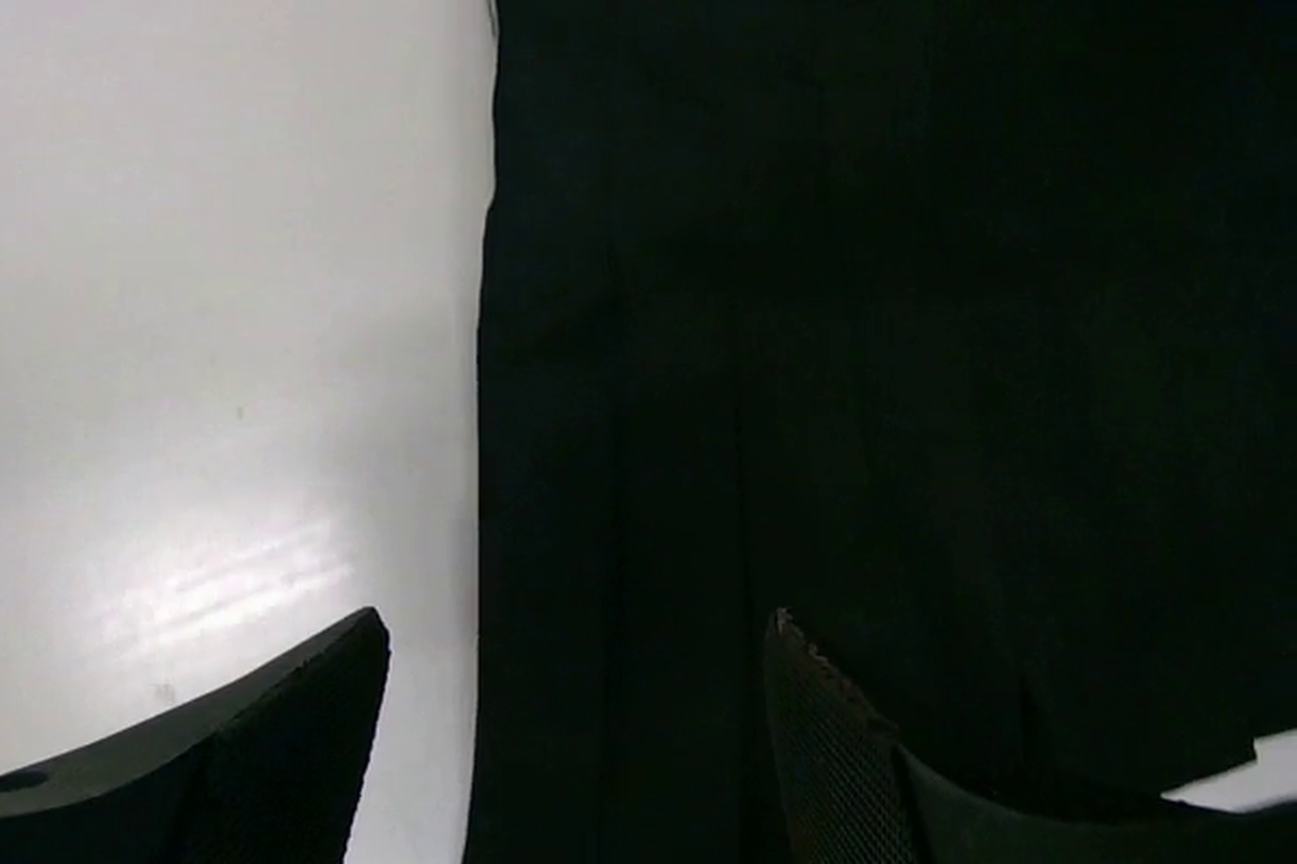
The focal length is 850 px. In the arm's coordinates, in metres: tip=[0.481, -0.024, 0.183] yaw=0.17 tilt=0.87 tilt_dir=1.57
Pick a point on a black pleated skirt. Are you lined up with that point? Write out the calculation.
Black pleated skirt: at (891, 308)
Spot straight below the gripper: (504, 560)
Error right in the picture: about 0.148 m
Error up in the picture: about 0.095 m
Picture right, in the arm's axes = (cos(yaw), sin(yaw)) = (cos(0.17), sin(0.17)) = (0.986, 0.169)
Picture up, in the arm's axes = (-sin(yaw), cos(yaw)) = (-0.169, 0.986)
Move = error right * picture right + error up * picture up = 0.148 * (0.986, 0.169) + 0.095 * (-0.169, 0.986) = (0.130, 0.119) m
New position = tip + move = (0.481, -0.024) + (0.130, 0.119) = (0.611, 0.095) m
Length of the move = sqrt(0.130^2 + 0.119^2) = 0.176 m
Lined up (within 0.02 m)? 0.176 >= 0.02, so no
